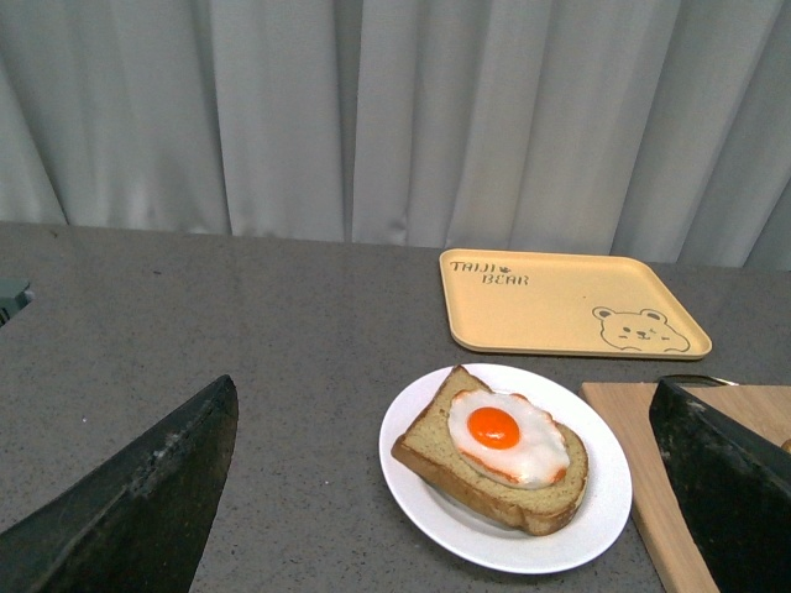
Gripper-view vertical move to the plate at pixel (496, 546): Down.
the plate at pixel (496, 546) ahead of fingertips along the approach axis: 129 millimeters.
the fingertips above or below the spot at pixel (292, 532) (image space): Above.
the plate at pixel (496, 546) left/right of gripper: Right.
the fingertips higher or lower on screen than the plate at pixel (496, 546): Higher.
